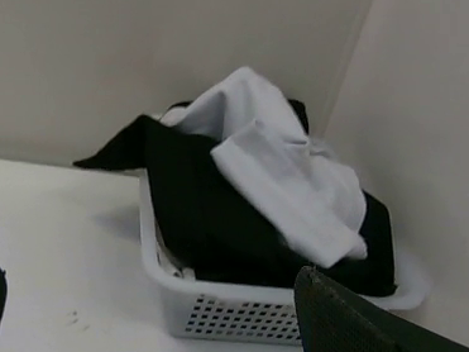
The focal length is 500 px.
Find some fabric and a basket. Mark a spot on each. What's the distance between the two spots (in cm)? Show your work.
Fabric: pixel (290, 177), depth ≈ 45.6 cm
Basket: pixel (202, 310), depth ≈ 45.9 cm
Gap across the image ≈ 14.6 cm
Depth gap = 45.9 − 45.6 = 0.3 cm
Straight-line distance = √(gap across the image² + depth gap²) = √(14.6² + 0.3²) = 14.6 cm
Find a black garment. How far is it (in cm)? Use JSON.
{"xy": [211, 228], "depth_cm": 42.6}
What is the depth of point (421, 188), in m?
0.495
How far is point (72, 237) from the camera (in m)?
0.599
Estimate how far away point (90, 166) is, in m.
0.583
